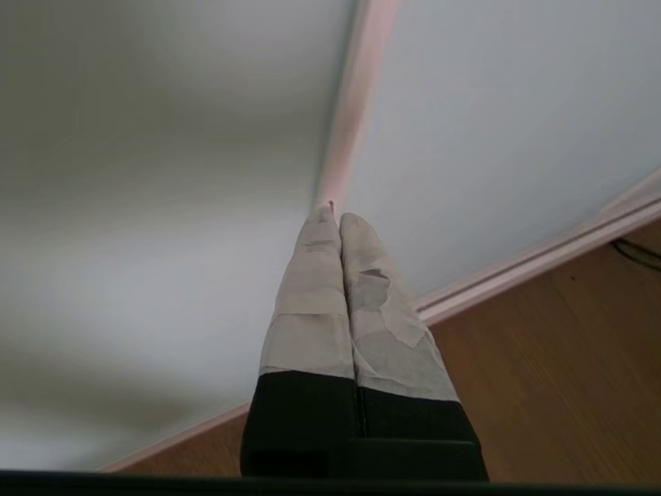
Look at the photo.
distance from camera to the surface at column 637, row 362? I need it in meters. Somewhere near 1.037 m.
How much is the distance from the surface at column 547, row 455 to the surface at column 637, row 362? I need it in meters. Best guess: 0.307 m.
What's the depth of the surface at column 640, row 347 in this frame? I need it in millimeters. Estimated at 1049 mm.
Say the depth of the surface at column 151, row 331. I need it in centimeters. Somewhere near 32.4 cm.
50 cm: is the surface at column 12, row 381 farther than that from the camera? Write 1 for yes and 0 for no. 0
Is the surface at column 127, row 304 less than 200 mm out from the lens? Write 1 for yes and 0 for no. 0
